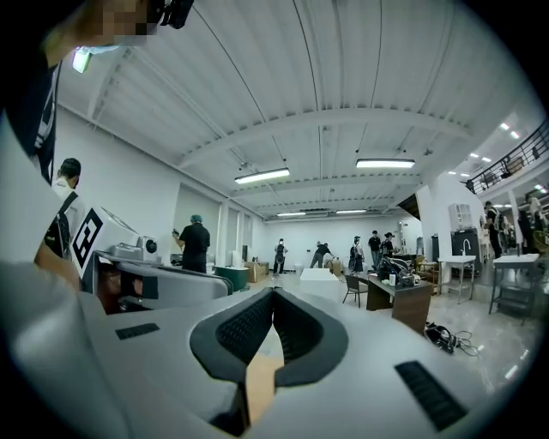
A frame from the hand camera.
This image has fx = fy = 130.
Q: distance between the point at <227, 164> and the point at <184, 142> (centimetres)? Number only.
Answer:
95
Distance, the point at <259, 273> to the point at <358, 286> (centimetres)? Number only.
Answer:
312
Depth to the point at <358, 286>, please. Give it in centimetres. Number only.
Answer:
186
